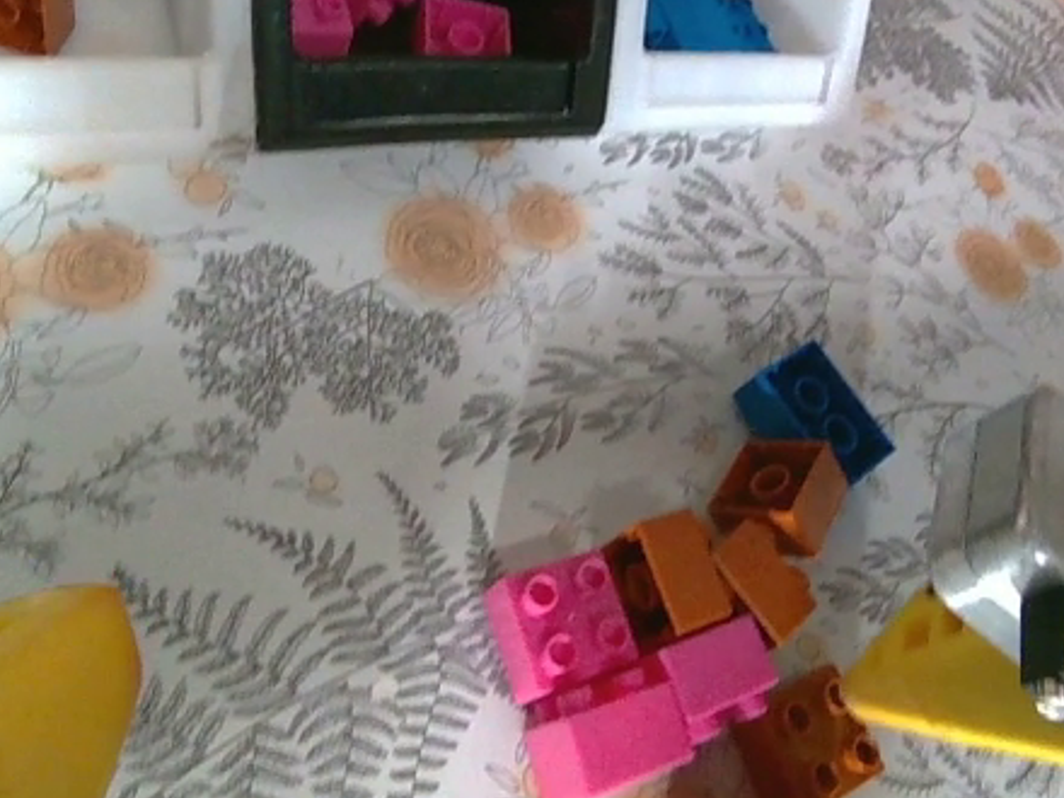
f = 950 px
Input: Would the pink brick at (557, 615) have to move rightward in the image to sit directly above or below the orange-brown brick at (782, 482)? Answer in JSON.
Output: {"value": "yes"}
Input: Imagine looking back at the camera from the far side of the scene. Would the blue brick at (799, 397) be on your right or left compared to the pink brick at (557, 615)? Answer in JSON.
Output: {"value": "left"}
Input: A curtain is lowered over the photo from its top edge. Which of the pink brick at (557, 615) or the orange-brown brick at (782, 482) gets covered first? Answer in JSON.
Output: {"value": "the orange-brown brick"}
